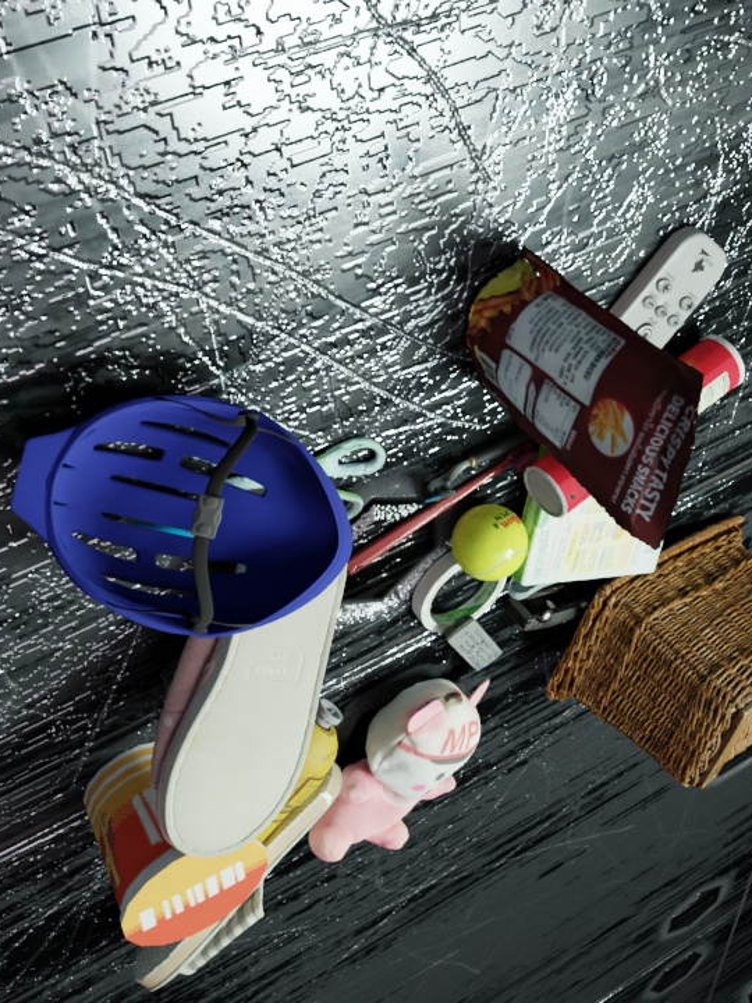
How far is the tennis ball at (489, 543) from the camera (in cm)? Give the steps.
Edge pixels: (450, 543), (529, 543)
Physical size parallel to the image plane ≈ 6.8 cm
Size in the image = 529 - 450 = 79 px
Focal length ≈ 1280 px
Distance = focal length × physical size / size in the image = 1280 × 6.8 / 79 = 110.2 cm
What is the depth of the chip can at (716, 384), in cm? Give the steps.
Edge pixels: (531, 501), (739, 352)
Physical size parallel to the image plane ≈ 21.6 cm
Size in the image = √((739 - 531)² + (501 - 352)²) = 256 px
Distance = focal length × physical size / size in the image = 1280 × 21.6 / 256 = 108.0 cm
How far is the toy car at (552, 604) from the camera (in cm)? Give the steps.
Edge pixels: (505, 601), (587, 604)
Physical size parallel to the image plane ≈ 8.0 cm
Size in the image = √((587 - 505)² + (604 - 601)²) = 82 px
Distance = focal length × physical size / size in the image = 1280 × 8.0 / 82 = 124.9 cm
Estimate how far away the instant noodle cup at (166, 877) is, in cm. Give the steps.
Edge pixels: (88, 783), (233, 910)
Physical size parallel to the image plane ≈ 15.9 cm
Size in the image = √((233 - 88)² + (910 - 783)²) = 193 px
Distance = focal length × physical size / size in the image = 1280 × 15.9 / 193 = 105.5 cm
